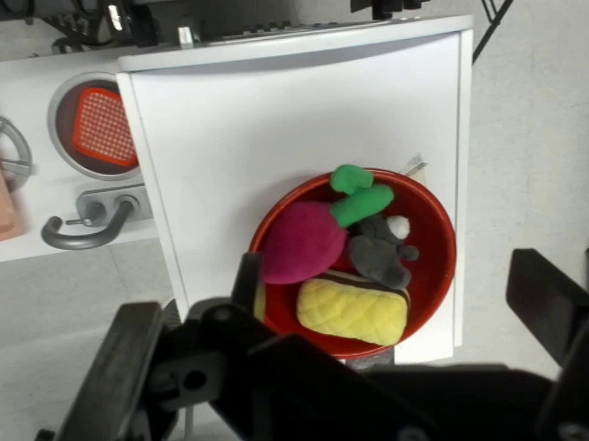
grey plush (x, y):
x=378, y=260
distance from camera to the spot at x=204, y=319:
113mm
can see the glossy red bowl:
yes
